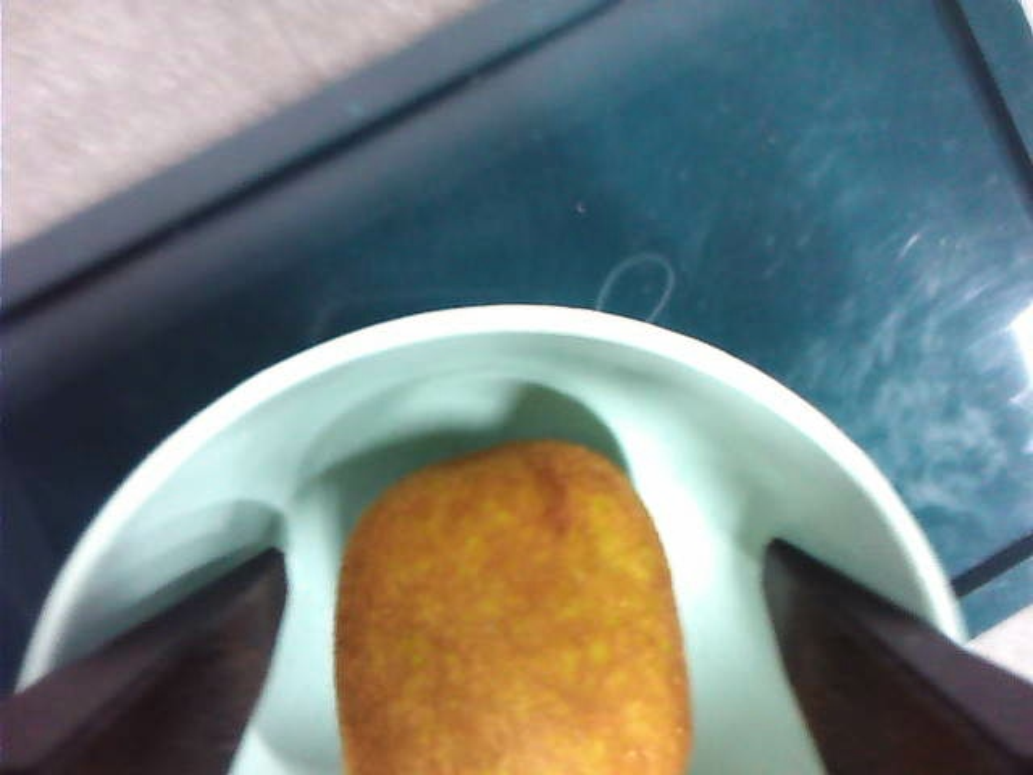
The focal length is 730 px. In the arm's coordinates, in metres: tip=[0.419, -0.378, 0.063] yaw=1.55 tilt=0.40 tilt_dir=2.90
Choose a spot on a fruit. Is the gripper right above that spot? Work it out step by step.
Fruit: at (515, 614)
Where the gripper would land: (534, 564)
Gap right in the picture ≈ -0.005 m
Gap up in the picture ≈ -0.002 m
Picture right, in the arm's axes = (cos(yaw), sin(yaw)) = (cos(1.55), sin(1.55)) = (0.021, 1.000)
Picture up, in the arm's axes = (-sin(yaw), cos(yaw)) = (-1.000, 0.021)
Move = gap right × picture right + gap up × picture up = -0.005 × (0.021, 1.000) + (-0.002) × (-1.000, 0.021) = (0.002, -0.005) m
Target = tip + move = (0.419, -0.378) + (0.002, -0.005) = (0.421, -0.383) m
Length of the move = √(0.002² + (-0.005)²) = 0.005 m
Lined up (within 0.02 m)? 0.005 < 0.02, so yes
